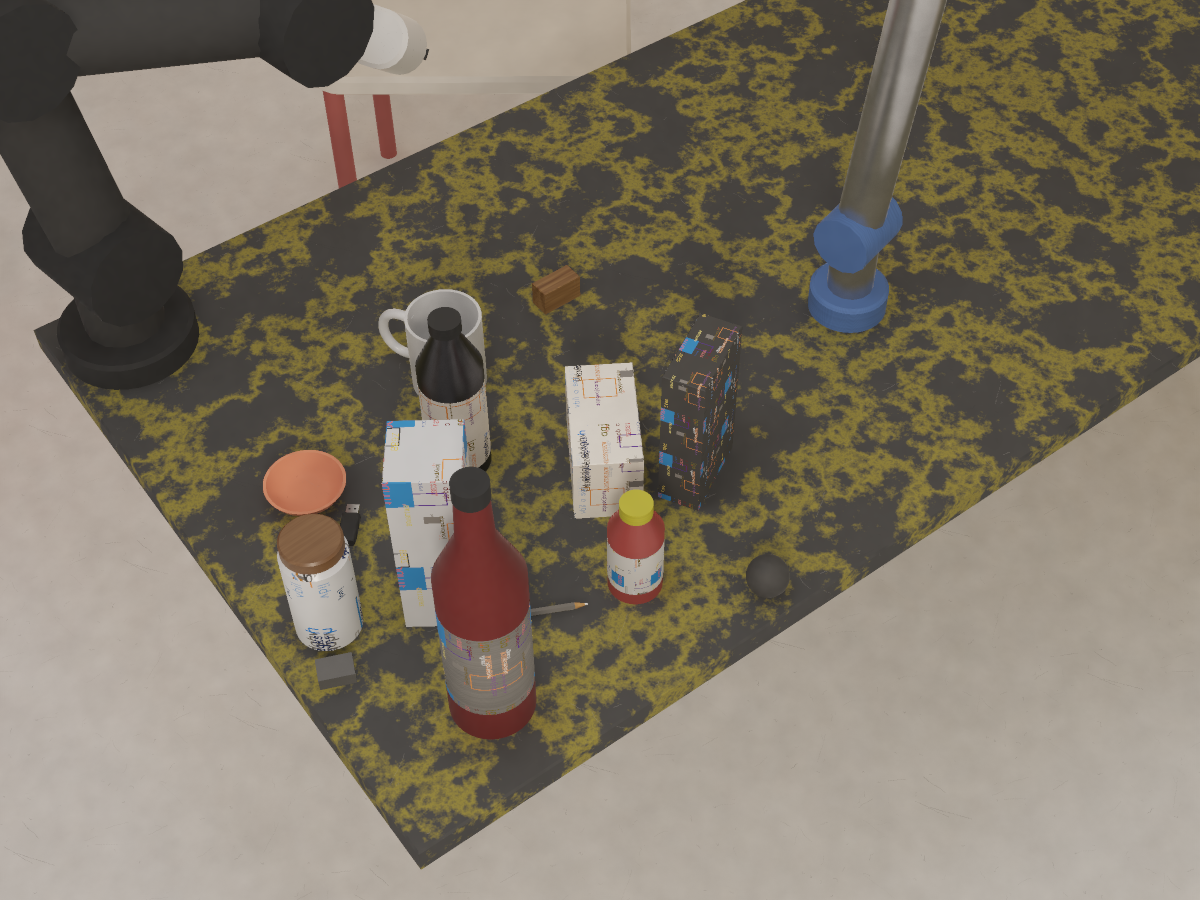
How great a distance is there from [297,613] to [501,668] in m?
0.210

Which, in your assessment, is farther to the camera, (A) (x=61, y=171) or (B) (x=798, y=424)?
(B) (x=798, y=424)

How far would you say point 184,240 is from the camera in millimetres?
2717

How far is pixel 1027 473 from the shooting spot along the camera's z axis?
7.834 feet

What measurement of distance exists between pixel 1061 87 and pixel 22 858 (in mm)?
1557

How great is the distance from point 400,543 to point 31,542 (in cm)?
111.6

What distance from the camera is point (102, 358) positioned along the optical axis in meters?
1.661

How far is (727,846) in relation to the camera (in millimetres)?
2014

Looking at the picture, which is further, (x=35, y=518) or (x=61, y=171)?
(x=35, y=518)

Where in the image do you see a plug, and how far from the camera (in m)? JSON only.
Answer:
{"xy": [351, 523], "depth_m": 1.556}

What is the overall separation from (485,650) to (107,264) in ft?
1.824

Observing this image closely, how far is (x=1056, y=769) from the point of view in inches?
81.85

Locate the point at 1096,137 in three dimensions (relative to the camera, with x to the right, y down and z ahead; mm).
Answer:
(575, -362, 1926)

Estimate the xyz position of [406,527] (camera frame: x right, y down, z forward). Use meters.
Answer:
(-0.161, 0.064, 1.380)

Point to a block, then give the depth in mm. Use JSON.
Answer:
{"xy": [335, 671], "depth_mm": 1446}

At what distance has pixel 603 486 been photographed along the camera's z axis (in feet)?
5.037

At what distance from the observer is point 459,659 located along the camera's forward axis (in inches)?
52.40

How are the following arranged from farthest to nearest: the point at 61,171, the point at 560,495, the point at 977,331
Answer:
the point at 977,331
the point at 560,495
the point at 61,171

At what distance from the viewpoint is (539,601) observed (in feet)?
4.951
